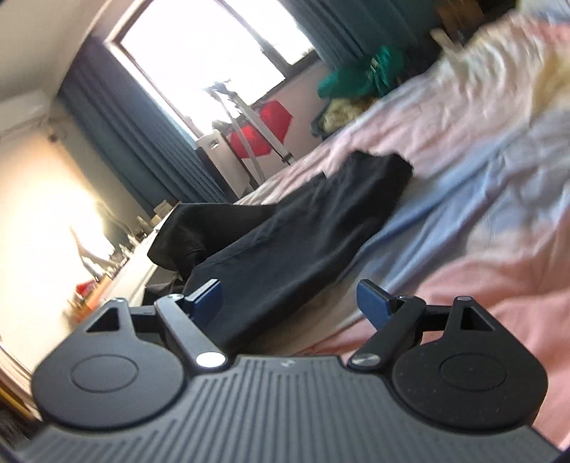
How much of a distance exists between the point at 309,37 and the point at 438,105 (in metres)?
1.337

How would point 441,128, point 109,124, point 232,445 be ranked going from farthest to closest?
point 109,124
point 441,128
point 232,445

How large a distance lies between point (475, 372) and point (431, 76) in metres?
0.713

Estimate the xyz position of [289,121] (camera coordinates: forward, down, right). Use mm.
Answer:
(1466, -592, -6)

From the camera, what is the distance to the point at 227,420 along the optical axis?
3.9cm

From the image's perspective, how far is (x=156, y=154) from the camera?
188.9cm

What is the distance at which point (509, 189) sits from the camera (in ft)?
0.666

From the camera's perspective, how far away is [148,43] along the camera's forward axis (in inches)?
63.98

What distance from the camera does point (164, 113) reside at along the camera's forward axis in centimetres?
171.8

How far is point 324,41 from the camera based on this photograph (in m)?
1.392

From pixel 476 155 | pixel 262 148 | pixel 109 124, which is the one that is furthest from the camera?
pixel 109 124

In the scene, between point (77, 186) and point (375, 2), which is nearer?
point (375, 2)

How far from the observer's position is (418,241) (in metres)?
0.266

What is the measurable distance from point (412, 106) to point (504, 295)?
507 millimetres

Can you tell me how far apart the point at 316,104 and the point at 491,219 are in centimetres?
169.9

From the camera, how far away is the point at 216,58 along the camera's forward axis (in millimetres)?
1696

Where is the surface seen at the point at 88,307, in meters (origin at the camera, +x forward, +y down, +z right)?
(1.024, 0.432, -1.033)

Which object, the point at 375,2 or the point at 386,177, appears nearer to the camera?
the point at 386,177

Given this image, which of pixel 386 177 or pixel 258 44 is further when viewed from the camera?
pixel 258 44

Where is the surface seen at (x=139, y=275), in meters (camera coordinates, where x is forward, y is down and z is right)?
(1.349, 0.302, -0.874)

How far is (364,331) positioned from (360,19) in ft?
5.848

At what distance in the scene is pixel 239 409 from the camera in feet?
0.138

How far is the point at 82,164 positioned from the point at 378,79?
2.305 meters
